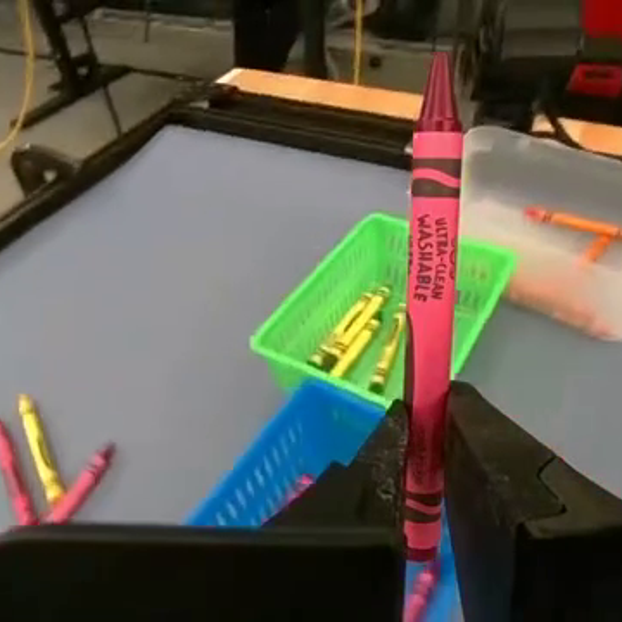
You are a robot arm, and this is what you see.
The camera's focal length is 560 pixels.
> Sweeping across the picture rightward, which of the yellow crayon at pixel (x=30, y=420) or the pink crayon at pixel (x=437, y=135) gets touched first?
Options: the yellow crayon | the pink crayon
the yellow crayon
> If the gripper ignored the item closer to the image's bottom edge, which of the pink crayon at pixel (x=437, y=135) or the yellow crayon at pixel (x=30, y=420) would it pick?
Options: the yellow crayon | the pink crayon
the pink crayon
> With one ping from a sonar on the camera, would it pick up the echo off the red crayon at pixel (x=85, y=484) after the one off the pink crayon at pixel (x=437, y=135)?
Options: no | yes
yes
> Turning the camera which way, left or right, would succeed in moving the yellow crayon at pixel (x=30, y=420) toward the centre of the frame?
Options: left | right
left
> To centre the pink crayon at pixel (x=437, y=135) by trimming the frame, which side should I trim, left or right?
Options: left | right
left
